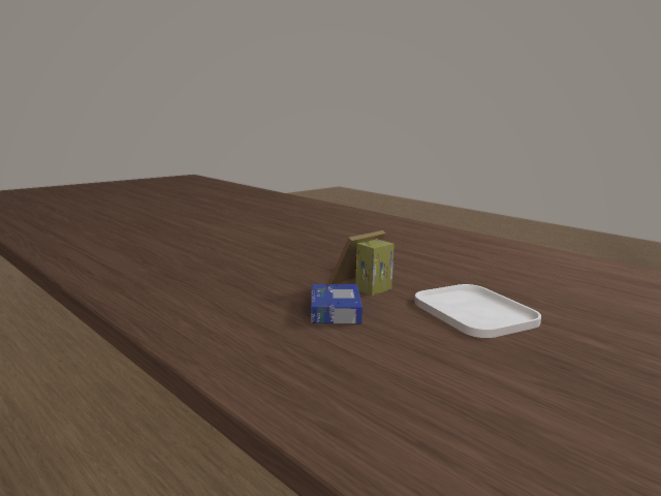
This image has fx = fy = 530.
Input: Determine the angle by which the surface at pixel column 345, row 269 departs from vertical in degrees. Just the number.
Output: 28
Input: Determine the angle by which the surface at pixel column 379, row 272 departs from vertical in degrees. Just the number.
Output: 0
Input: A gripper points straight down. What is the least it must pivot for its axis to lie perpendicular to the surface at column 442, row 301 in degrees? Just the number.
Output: 0
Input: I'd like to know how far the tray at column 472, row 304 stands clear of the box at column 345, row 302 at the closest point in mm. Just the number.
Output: 76
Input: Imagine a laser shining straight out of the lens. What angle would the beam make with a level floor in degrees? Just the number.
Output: 15
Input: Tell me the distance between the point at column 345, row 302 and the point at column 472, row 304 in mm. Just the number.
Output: 177
